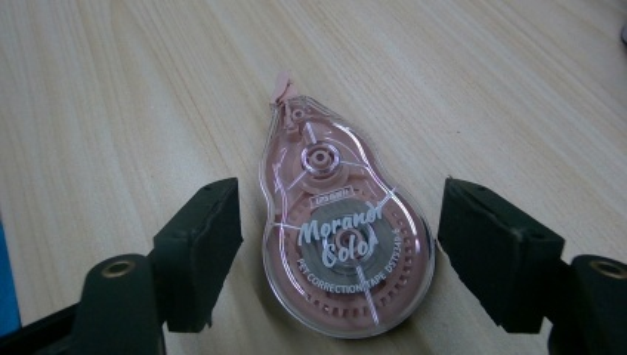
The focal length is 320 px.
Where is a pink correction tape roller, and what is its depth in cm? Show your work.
Position in the image: (349, 256)
Opposite edges: (267, 148), (400, 321)
Span in pixels = sqrt((400 - 267)**2 + (321 - 148)**2) = 218 px
Physical span ~ 7.0 cm
Distance = focal length * physical span / span in pixels = 320 * 7.0 / 218 = 10.3 cm
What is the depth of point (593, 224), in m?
0.111
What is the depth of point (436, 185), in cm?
11.7
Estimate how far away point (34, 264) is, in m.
0.109
